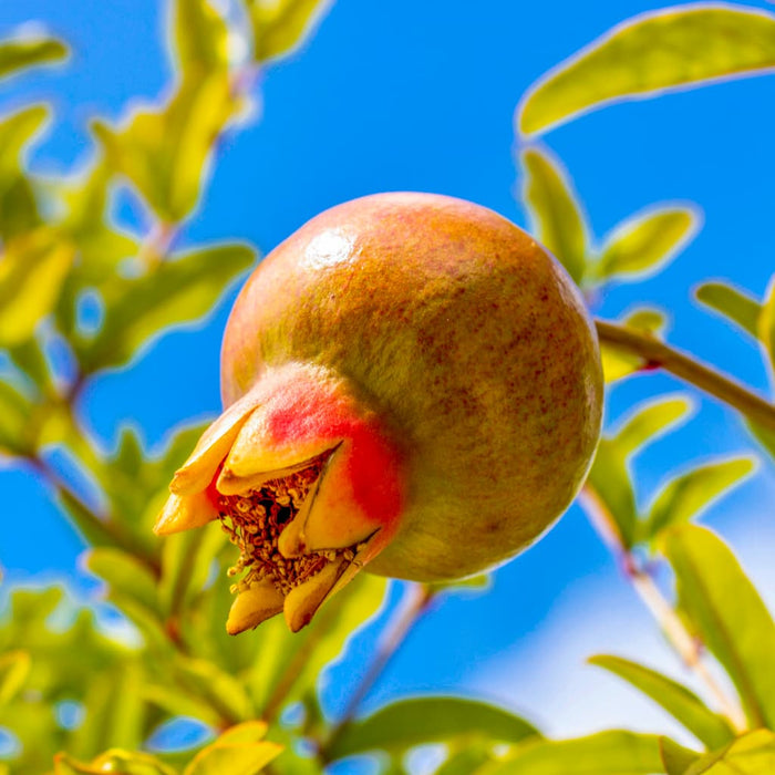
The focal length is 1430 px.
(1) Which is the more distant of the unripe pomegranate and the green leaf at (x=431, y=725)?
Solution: the green leaf
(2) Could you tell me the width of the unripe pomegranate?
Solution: 0.056 metres
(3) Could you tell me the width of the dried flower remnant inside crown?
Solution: 0.015 metres
